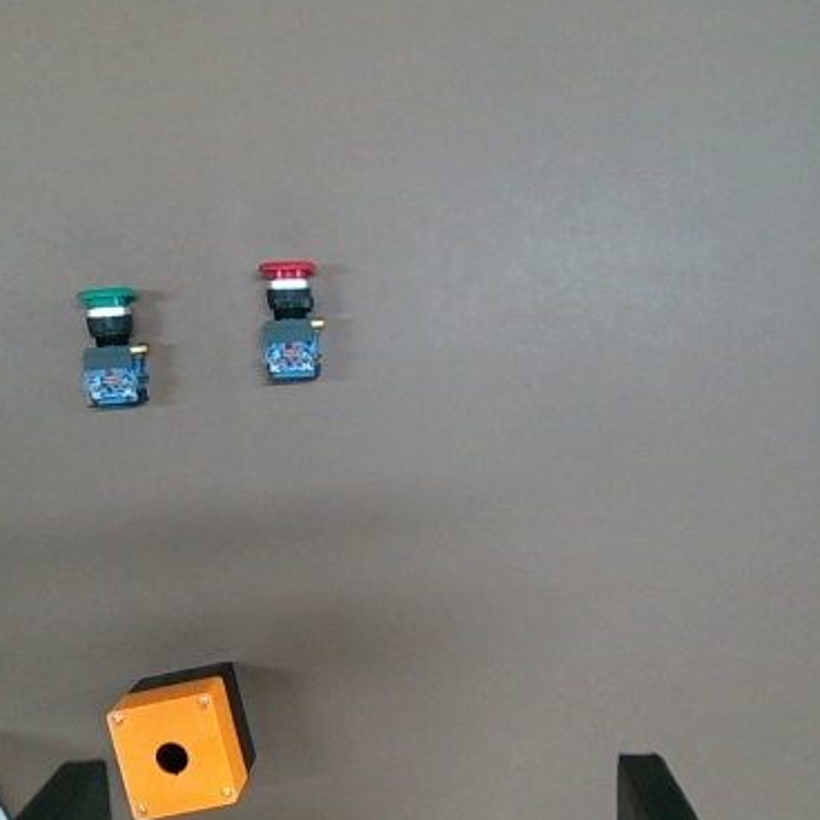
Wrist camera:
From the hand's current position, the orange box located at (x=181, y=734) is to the left.
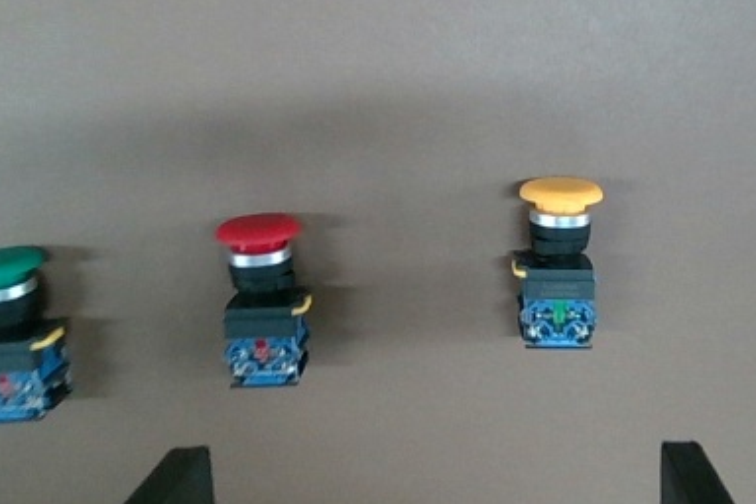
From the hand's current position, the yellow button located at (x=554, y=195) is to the right.
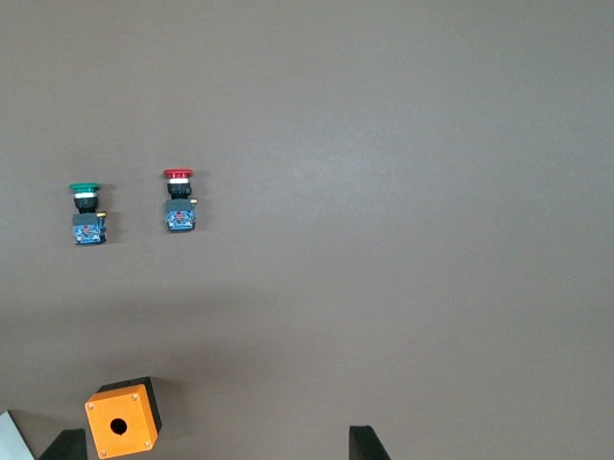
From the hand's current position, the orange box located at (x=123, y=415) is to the left.
